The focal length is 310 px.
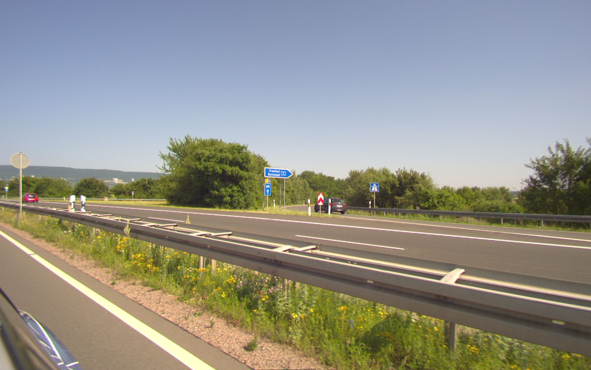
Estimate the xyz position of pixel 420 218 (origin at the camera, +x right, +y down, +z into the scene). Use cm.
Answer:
(967, 248, 2295)

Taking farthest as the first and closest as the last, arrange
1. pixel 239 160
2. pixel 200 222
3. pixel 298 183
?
pixel 298 183
pixel 239 160
pixel 200 222

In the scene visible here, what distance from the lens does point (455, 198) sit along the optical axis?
27.6 m

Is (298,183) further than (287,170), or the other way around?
(298,183)

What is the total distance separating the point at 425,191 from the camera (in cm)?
2751

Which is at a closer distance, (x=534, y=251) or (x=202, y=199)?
(x=534, y=251)

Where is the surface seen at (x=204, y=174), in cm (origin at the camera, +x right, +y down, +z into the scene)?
(-958, -102, 3411)

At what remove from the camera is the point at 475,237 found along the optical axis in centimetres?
1061

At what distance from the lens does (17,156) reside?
1561 cm

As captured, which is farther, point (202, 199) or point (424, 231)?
point (202, 199)

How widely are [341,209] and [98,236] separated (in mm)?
20337

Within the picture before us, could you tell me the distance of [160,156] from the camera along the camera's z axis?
157 ft

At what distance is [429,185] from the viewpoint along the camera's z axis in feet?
94.4

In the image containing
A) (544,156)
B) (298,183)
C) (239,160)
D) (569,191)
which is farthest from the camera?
(298,183)

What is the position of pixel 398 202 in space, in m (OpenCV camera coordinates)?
(12.27, 2.05, 34.97)

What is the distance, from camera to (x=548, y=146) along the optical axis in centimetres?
2154

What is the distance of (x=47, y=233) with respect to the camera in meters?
9.77

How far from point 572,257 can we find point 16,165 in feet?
73.6

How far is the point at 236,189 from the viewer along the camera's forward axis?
30.5 metres

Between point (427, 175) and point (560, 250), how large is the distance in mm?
21489

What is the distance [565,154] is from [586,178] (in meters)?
3.02

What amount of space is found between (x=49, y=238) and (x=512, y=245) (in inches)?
548

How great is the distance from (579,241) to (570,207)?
43.8ft
